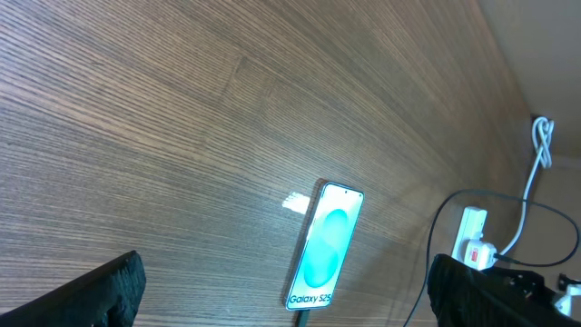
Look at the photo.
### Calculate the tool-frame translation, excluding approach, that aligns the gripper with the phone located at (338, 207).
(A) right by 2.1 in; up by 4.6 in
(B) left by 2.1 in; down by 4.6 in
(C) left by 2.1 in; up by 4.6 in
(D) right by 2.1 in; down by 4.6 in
D

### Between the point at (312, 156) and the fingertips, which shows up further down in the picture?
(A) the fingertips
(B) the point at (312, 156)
A

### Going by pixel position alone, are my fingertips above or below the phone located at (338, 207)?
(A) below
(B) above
A

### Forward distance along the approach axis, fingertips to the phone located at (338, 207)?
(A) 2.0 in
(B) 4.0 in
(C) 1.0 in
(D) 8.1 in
D

